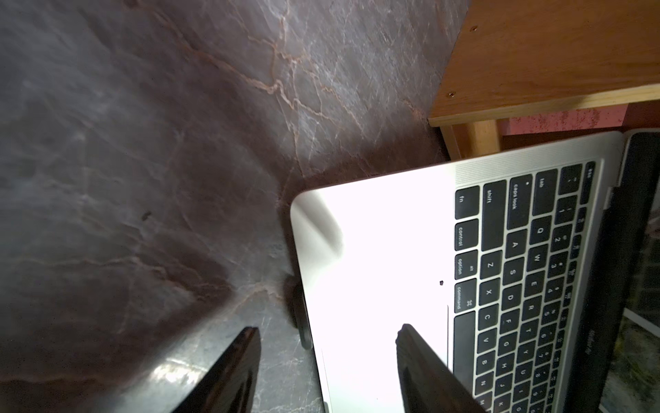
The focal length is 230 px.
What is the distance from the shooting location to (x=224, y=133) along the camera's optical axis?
0.098 meters

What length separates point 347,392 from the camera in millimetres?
144

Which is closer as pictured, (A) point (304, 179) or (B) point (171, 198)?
(B) point (171, 198)

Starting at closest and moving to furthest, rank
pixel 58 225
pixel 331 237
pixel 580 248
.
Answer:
pixel 58 225 < pixel 331 237 < pixel 580 248

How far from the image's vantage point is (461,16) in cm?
27.0

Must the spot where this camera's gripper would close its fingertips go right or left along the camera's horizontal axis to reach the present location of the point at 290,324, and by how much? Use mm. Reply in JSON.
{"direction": "left", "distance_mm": 22}

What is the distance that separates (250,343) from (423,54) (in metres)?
0.250

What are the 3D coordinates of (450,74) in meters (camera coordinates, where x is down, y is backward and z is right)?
(-0.128, -0.243, 0.129)

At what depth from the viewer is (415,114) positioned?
21.5 centimetres

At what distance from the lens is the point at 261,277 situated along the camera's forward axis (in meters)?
0.118

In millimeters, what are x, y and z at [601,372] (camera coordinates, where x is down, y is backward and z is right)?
(120, -176, 210)

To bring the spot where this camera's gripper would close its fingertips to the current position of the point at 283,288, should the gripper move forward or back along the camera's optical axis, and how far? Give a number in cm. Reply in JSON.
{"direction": "forward", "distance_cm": 3.3}

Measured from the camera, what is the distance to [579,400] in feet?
0.645

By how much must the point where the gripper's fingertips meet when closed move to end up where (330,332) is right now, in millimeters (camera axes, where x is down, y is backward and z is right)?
(17, -35, 1)

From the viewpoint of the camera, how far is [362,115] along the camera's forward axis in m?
0.162

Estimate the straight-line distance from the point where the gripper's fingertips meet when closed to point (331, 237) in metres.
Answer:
0.041

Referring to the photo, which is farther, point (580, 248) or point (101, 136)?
point (580, 248)

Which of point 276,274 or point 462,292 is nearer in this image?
point 276,274

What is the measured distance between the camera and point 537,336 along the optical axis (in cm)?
17.3

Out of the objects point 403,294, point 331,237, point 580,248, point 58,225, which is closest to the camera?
point 58,225

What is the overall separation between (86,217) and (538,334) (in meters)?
0.268

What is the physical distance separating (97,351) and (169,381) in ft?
0.096

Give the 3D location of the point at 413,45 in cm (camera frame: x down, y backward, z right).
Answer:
(-12.8, -20.0, 7.4)

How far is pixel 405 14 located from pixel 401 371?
23.0cm

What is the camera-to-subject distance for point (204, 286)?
3.89 inches

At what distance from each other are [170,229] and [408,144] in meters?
0.192

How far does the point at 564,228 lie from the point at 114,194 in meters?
0.240
